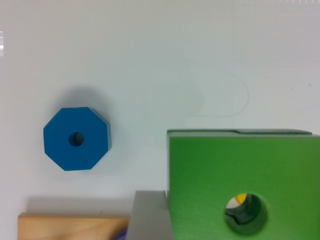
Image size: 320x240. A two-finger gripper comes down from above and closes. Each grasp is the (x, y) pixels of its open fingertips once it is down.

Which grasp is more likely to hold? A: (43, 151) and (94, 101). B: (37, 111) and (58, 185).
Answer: A

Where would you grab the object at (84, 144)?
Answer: [[68, 101], [92, 174]]

